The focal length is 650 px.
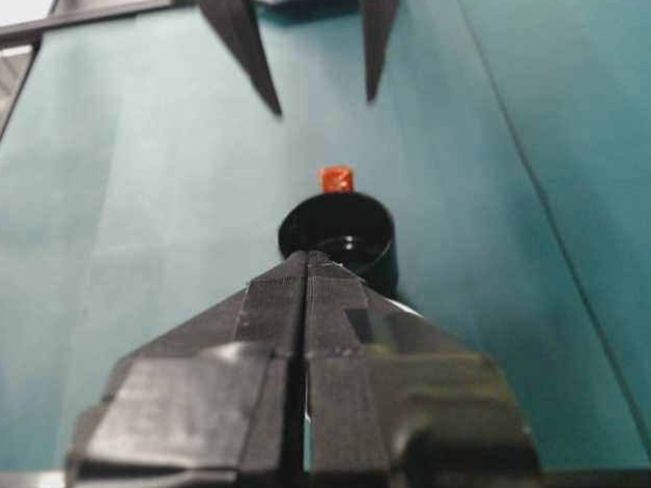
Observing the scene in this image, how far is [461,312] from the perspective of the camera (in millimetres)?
413

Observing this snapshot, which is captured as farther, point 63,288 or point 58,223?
point 58,223

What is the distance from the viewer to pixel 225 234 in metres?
0.495

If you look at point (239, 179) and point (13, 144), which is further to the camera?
point (13, 144)

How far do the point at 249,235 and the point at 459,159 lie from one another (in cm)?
17.6

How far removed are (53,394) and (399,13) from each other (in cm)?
50.3

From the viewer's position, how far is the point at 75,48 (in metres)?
0.743

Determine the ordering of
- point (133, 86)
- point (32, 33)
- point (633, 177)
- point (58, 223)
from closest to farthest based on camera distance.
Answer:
point (633, 177) < point (58, 223) < point (133, 86) < point (32, 33)

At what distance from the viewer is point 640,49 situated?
0.583 metres

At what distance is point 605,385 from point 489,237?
0.133 meters

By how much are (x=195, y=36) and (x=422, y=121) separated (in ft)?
0.994

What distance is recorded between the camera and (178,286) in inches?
18.29

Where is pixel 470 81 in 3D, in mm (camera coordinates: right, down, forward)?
(130, -146, 585)

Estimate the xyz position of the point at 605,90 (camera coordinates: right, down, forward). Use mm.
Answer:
(238, -131, 549)

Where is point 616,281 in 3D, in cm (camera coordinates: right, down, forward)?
(18.7, 2.4, 41.1)

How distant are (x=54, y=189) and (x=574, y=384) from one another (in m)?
0.447

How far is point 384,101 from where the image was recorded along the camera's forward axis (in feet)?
1.911

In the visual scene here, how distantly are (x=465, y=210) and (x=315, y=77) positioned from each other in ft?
0.759

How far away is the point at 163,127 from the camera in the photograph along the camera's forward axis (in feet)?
1.986

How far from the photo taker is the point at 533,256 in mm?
436

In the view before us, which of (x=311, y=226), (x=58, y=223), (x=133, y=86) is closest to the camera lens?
(x=311, y=226)

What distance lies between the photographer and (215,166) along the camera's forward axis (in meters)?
0.554

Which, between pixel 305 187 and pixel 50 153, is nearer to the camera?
pixel 305 187
